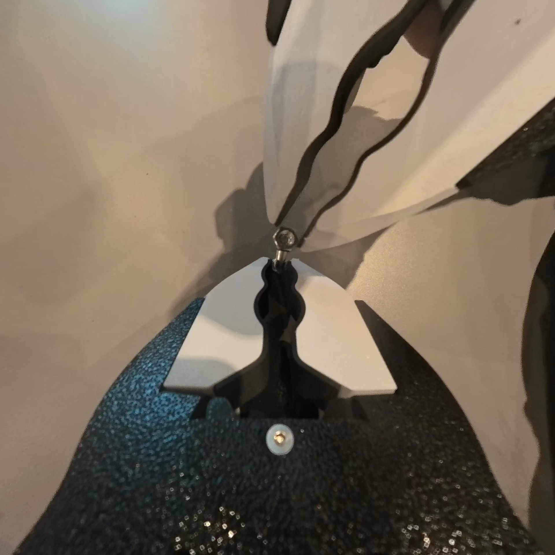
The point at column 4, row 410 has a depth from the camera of one hundred twenty-two millimetres.
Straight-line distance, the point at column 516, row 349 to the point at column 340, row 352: one hundred forty-nine millimetres.
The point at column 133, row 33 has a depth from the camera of one hundred eighty-two millimetres.
